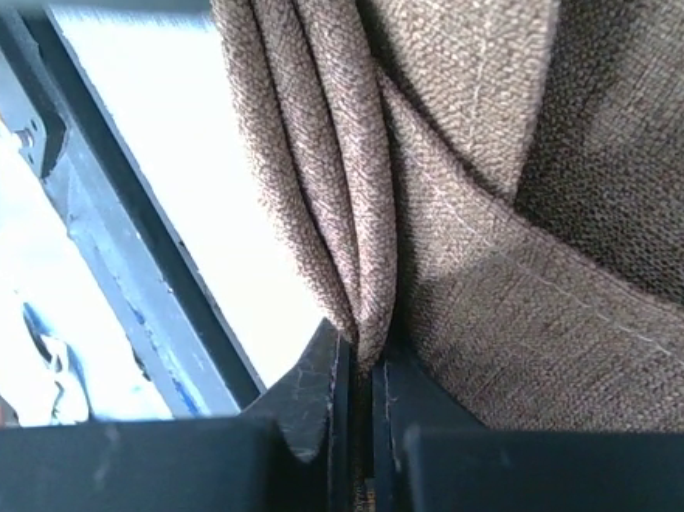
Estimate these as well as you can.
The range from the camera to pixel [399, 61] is 9.4 cm.
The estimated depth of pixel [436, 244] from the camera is 10.3 cm.
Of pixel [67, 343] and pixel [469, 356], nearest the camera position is pixel [469, 356].
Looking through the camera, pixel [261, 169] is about 10.2 cm away.
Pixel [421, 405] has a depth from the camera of 8.7 cm.
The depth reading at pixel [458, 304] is 10.7 cm.
